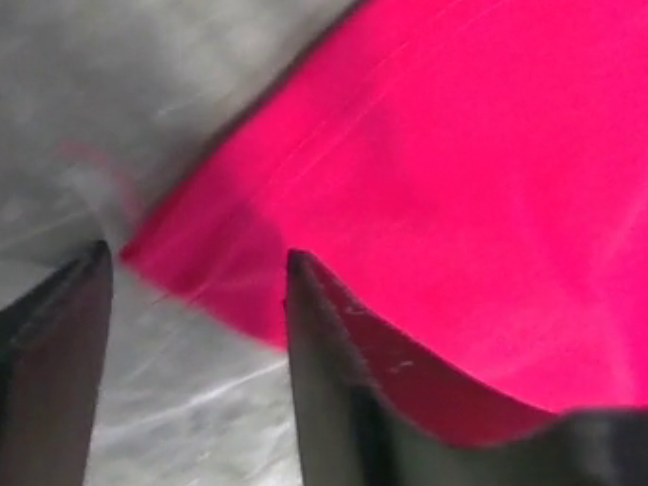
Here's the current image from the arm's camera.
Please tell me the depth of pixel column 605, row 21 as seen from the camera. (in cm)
Roughly 16.8 centimeters.
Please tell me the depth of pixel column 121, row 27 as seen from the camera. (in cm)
Roughly 12.0 centimeters.
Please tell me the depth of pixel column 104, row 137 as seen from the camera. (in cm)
Roughly 13.1 centimeters.
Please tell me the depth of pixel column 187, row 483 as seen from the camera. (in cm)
Roughly 20.2 centimeters.
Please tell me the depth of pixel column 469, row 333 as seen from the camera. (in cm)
Roughly 21.4 centimeters.
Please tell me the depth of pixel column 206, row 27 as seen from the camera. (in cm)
Roughly 12.8 centimeters.
